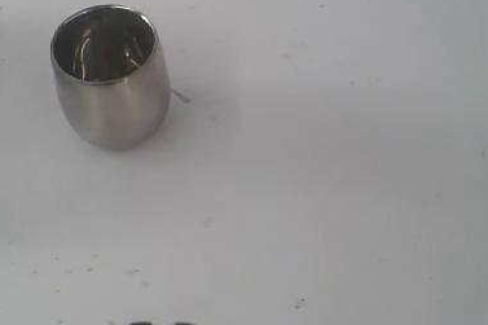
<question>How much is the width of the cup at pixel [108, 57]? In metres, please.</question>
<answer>0.068 m</answer>
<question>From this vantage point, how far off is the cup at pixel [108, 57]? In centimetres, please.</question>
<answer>43.8 cm</answer>
